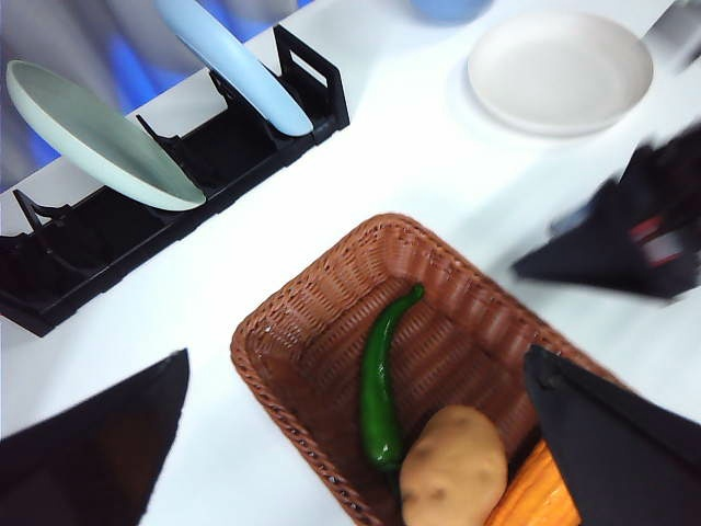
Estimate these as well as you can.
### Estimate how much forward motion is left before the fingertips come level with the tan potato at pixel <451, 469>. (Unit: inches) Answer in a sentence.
Projected onto the approach axis, the distance from the fingertips to the tan potato at pixel <451, 469> comes to 5.5 in.

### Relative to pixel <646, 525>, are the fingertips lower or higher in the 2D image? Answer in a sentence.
The fingertips are higher in the 2D image.

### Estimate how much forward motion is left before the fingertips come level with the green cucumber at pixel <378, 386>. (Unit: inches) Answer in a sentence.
Projected onto the approach axis, the distance from the fingertips to the green cucumber at pixel <378, 386> comes to 8.7 in.

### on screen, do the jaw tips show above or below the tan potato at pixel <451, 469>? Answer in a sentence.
The jaw tips appear above the tan potato at pixel <451, 469> in the picture.

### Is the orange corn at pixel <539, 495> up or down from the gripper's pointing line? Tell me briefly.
It's down.

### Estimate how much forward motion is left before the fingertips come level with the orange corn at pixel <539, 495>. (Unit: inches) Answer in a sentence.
Projected onto the approach axis, the distance from the fingertips to the orange corn at pixel <539, 495> comes to 5.1 in.

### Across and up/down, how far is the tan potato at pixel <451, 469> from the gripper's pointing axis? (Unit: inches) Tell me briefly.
The gripper should go 2.4 in right and 6.5 in down.

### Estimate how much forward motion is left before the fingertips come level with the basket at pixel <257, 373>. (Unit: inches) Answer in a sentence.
Projected onto the approach axis, the distance from the fingertips to the basket at pixel <257, 373> comes to 8.6 in.

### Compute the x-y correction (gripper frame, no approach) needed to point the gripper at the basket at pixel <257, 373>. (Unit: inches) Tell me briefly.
Move 3.1 in left and 5.6 in down.

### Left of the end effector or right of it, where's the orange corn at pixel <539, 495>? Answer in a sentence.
Measured against the claw, the orange corn at pixel <539, 495> lies right.

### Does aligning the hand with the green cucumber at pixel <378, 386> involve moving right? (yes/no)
Yes.

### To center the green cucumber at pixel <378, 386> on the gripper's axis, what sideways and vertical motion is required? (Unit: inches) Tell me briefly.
Move 0.6 in right and 6.2 in down.

